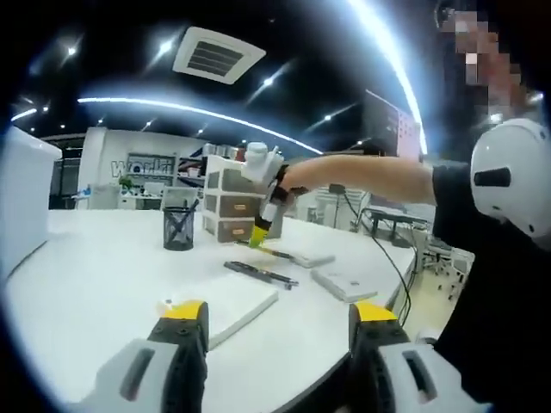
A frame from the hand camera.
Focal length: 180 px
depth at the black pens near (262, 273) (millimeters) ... 316
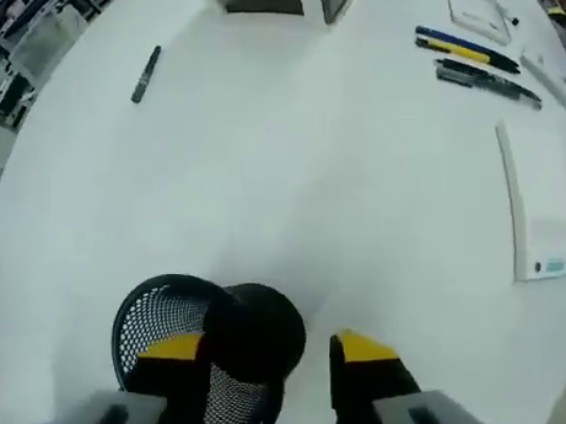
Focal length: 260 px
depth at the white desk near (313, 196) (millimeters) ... 196
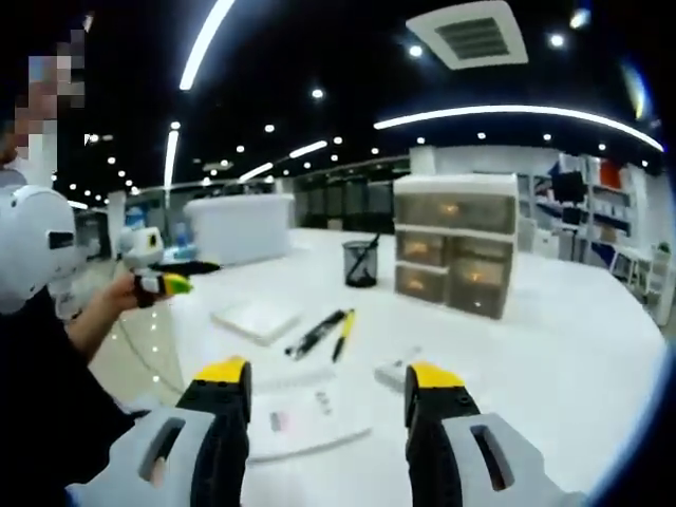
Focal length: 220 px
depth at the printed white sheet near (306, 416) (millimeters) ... 163
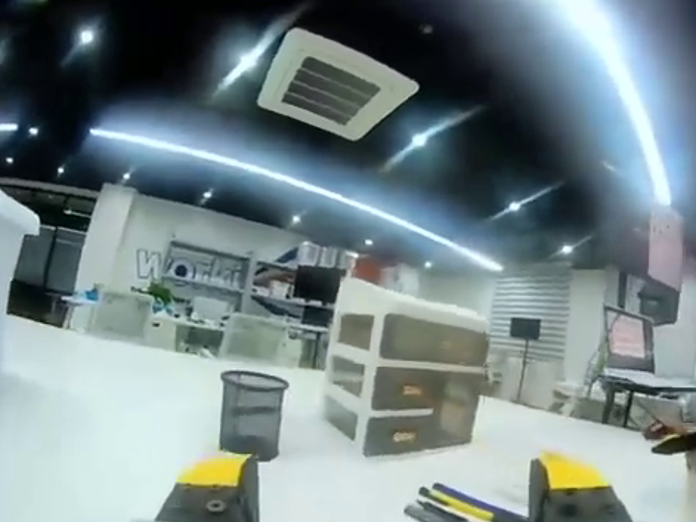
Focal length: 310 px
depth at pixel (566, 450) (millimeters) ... 400
